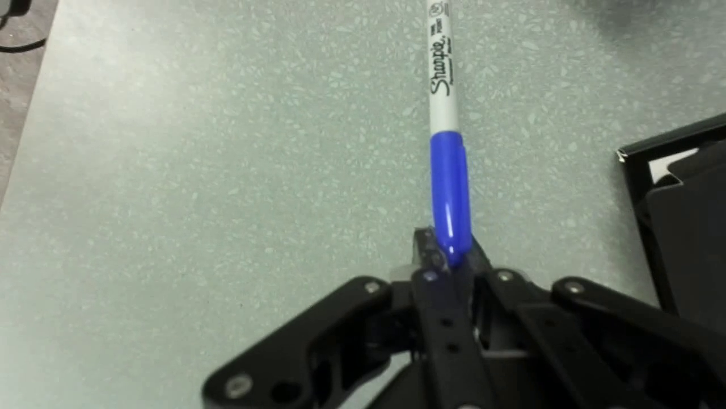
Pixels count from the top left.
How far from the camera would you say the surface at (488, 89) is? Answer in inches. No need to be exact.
I'd estimate 10 inches.
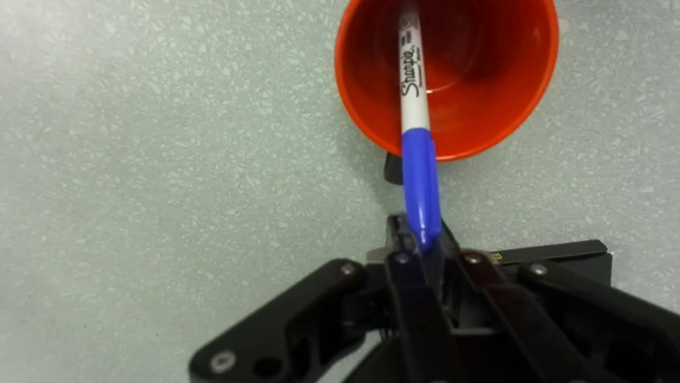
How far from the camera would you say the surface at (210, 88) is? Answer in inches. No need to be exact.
I'd estimate 11 inches.
